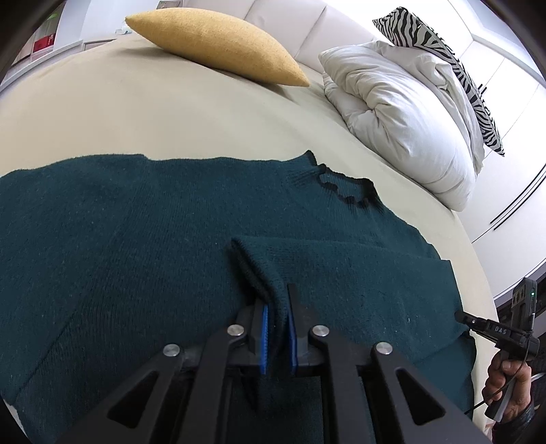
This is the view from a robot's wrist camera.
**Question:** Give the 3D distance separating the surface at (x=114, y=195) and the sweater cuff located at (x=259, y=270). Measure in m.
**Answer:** Around 0.088 meters

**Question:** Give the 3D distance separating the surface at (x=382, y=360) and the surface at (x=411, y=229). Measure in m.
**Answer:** Around 0.233 meters

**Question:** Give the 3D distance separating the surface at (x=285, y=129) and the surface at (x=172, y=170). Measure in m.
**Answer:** Around 0.172 meters

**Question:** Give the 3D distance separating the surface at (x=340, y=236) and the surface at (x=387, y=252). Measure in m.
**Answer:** Around 0.058 meters

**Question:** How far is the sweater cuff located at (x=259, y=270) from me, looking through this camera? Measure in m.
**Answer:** Around 0.102 meters

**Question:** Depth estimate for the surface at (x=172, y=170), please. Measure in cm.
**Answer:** Around 11.6 centimeters

